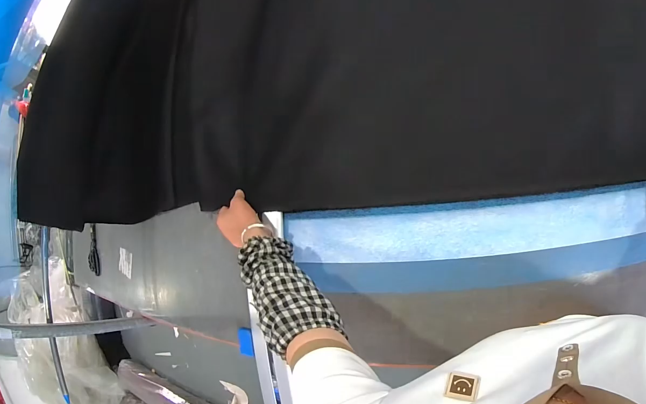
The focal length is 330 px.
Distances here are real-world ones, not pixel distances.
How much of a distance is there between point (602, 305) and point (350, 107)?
58.0cm

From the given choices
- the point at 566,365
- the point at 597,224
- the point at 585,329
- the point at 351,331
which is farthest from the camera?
the point at 351,331

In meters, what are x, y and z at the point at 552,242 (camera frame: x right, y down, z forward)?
(0.364, 0.077, 0.442)

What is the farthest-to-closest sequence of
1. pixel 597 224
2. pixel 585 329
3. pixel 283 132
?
1. pixel 283 132
2. pixel 597 224
3. pixel 585 329

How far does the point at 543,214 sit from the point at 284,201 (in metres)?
0.469

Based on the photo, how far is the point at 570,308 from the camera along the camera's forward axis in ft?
1.356

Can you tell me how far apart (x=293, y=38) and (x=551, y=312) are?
0.737 metres

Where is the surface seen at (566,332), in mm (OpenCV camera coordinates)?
(235, 148, 254)

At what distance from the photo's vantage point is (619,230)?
0.392m

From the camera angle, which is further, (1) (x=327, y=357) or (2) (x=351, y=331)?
(2) (x=351, y=331)

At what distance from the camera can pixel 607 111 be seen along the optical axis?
39.0 centimetres

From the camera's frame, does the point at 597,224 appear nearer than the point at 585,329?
No

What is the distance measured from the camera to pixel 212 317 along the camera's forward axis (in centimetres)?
73.7

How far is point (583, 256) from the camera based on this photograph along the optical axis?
16.79 inches

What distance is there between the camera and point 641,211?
371mm

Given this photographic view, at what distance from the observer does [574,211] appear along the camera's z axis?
1.409 ft

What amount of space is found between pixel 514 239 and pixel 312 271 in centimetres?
36.6

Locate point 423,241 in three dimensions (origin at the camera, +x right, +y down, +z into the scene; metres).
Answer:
(0.166, 0.068, 0.537)

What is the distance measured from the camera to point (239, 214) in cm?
60.2

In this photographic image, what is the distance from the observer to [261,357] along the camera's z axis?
62.2 centimetres

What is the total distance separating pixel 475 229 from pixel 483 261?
0.057 m

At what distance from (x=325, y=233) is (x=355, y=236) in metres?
0.059

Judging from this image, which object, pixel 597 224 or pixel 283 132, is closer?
pixel 597 224
